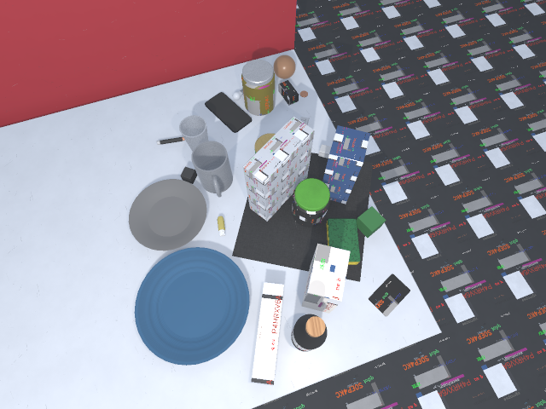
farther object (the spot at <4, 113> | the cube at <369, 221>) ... The spot at <4, 113>
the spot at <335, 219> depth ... 833 mm
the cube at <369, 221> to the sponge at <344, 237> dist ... 69 mm
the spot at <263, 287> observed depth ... 763 mm
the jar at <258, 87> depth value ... 896 mm
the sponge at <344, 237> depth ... 815 mm
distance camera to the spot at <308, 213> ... 777 mm
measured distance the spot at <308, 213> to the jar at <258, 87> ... 361 mm
